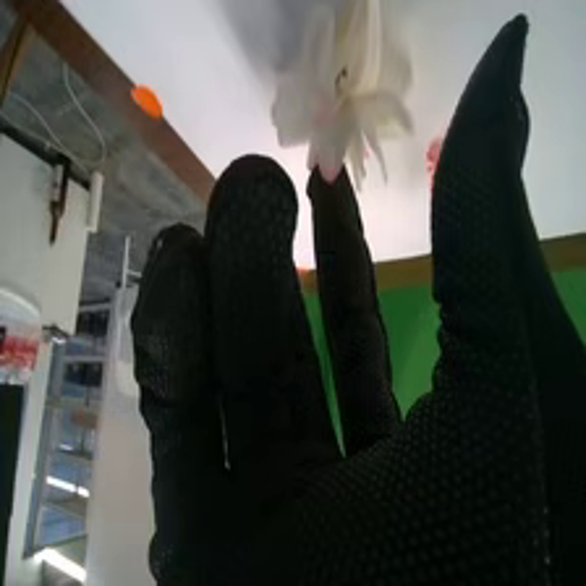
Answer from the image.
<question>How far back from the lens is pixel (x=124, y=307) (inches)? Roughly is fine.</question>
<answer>Looks like 102 inches.</answer>
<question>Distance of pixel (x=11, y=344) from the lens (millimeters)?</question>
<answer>1460 millimeters.</answer>
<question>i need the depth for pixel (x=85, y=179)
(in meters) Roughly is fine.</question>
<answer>1.80 meters, roughly.</answer>
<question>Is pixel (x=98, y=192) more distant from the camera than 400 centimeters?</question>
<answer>No.</answer>
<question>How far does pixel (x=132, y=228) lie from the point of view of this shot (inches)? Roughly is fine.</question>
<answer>88 inches or so.</answer>
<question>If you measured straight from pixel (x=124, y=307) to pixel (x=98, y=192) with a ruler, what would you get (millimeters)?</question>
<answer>Straight line: 941 millimeters.</answer>
